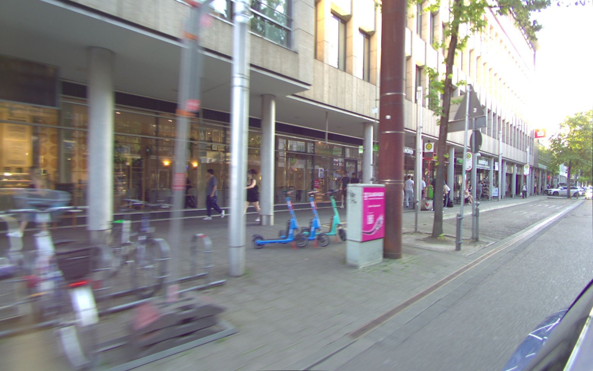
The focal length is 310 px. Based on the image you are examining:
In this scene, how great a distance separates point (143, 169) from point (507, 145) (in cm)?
3143

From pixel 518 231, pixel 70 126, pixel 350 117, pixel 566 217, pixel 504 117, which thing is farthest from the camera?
pixel 504 117

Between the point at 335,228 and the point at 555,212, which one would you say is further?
the point at 555,212

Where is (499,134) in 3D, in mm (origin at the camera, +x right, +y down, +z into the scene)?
(19074, -4198, 28201)

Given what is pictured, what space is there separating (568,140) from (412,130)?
38.8m

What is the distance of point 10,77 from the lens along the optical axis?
512cm

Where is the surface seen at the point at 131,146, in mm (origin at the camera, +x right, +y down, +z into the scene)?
(-7051, -1478, 13399)

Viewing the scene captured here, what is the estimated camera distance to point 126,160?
43.5 ft

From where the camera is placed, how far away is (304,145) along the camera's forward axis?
15758mm

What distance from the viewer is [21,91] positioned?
521cm

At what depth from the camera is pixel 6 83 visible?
5.09 metres

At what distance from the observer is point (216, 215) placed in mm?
11431

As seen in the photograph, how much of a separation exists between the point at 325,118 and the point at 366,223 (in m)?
7.99

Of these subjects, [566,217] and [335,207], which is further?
[566,217]

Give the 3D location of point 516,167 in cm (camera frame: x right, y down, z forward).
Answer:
(2493, -160, 3412)

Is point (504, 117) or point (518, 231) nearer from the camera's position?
point (518, 231)

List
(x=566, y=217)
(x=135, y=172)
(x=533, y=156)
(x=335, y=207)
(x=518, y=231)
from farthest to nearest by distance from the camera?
1. (x=533, y=156)
2. (x=566, y=217)
3. (x=135, y=172)
4. (x=518, y=231)
5. (x=335, y=207)

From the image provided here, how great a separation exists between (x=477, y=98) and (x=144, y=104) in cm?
928

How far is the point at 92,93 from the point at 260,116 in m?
4.25

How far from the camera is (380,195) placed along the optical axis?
5693mm

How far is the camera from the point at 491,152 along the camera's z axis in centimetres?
2605

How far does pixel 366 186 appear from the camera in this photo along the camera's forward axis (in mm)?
5396

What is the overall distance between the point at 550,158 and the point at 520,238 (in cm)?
5572
